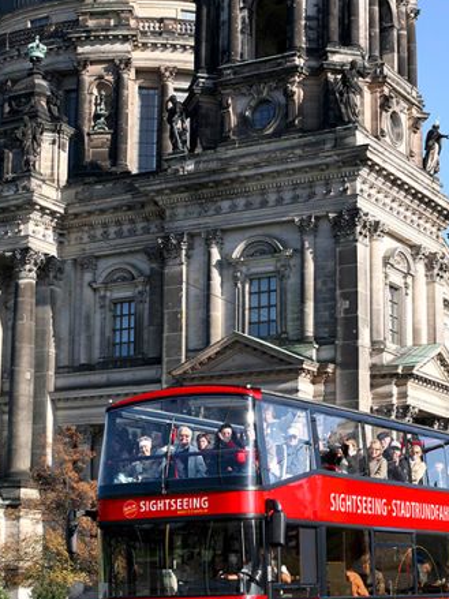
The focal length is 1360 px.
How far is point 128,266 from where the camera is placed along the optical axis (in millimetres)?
57225

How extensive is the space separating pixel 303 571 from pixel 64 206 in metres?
38.0

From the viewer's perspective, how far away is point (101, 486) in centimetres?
2316

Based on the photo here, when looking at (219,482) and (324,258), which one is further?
(324,258)

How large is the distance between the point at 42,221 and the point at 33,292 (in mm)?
3134

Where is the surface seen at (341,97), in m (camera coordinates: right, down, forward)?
(4.40, -7.58, 50.73)

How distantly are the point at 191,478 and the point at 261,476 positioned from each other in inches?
45.9

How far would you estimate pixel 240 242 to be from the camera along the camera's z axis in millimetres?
52916

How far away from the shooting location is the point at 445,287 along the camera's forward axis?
211 ft

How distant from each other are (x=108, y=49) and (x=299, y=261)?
80.5 feet

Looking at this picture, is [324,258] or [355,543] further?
[324,258]

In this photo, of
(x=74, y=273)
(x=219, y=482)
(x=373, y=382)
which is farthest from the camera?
(x=74, y=273)

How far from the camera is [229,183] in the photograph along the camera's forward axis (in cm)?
5271

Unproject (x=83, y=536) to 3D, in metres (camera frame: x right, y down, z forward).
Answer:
(-5.26, 8.89, 51.12)

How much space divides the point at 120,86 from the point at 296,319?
78.4 ft

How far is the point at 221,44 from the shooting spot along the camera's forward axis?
55453mm

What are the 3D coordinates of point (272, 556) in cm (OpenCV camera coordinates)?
(77, 411, 2179)

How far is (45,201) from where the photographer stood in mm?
57668

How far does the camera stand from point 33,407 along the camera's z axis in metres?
57.2

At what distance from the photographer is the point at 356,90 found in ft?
166

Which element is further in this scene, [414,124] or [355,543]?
[414,124]

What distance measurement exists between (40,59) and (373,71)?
19.5 m

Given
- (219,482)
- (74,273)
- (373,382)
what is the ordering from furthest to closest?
(74,273), (373,382), (219,482)
